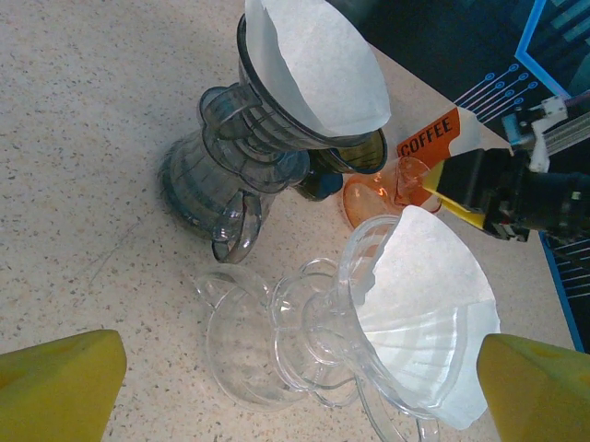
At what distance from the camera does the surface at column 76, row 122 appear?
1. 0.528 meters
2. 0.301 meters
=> 2
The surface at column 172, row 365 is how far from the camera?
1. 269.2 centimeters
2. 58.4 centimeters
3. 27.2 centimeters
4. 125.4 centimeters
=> 3
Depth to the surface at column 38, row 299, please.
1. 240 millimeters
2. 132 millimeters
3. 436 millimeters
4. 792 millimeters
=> 1
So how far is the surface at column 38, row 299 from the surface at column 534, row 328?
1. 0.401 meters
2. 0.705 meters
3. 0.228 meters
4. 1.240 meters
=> 2
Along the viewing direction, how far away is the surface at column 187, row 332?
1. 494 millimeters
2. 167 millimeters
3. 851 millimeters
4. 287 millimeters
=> 4
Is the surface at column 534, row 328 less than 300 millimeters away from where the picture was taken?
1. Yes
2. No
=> 2
